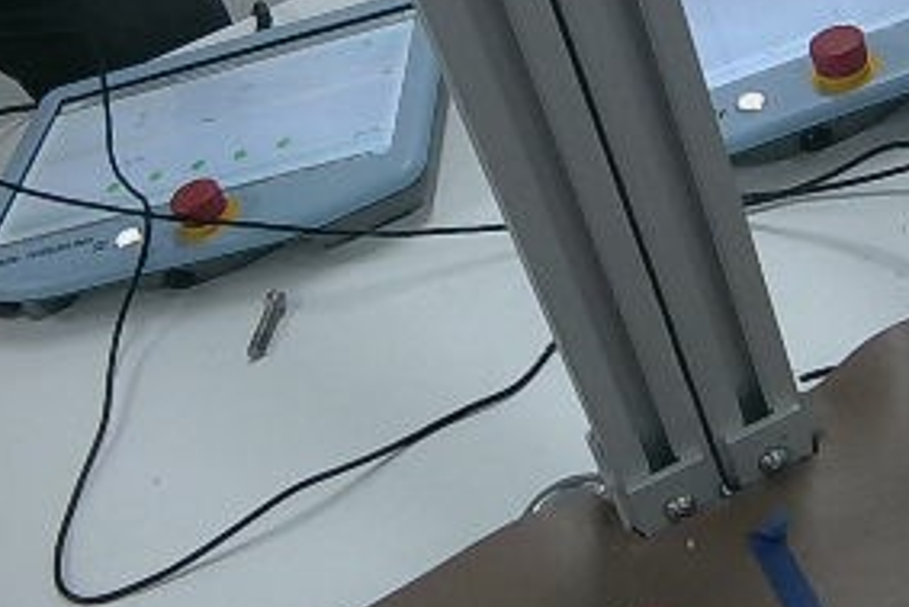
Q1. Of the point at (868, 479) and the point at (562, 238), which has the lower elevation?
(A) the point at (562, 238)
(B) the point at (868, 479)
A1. B

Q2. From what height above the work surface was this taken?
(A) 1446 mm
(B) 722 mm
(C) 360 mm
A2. C

